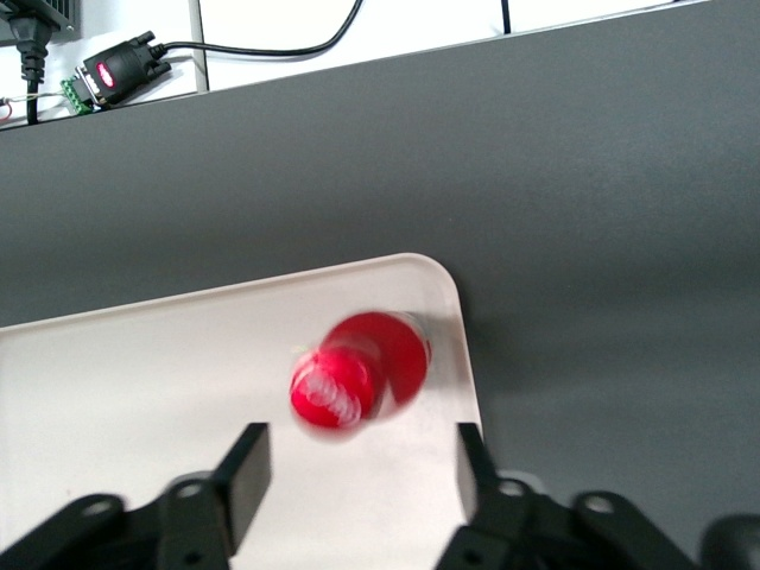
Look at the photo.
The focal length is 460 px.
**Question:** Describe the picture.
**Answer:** A blurry red bottle sits on a cream tray on a dark grey surface, between the black fingers of a gripper, with cables and a connector in the top left corner.

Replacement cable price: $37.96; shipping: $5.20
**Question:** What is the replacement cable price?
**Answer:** $37.96

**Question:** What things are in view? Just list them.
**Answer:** Red bottle, cream tray, black gripper fingers, cables, black connector

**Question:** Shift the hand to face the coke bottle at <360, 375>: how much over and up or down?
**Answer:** Slide 2 millimeters to the right and 28 millimeters up.

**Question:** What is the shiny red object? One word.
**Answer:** Bottle

